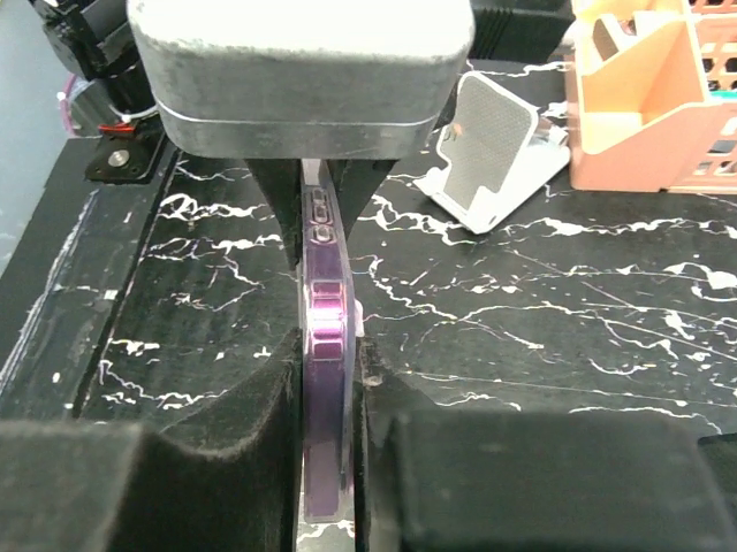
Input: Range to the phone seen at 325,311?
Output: Roughly 10.4 centimeters.
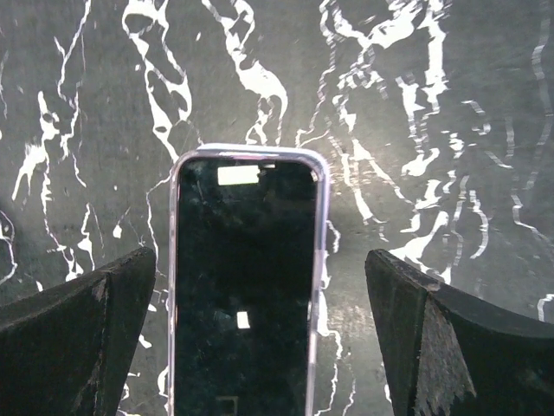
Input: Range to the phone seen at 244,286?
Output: Roughly 19.0 centimeters.
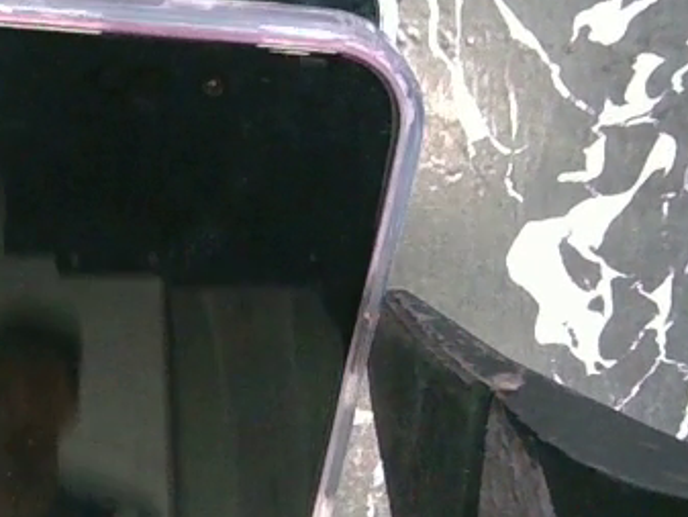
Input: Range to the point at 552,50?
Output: Roughly 21.9 centimeters.
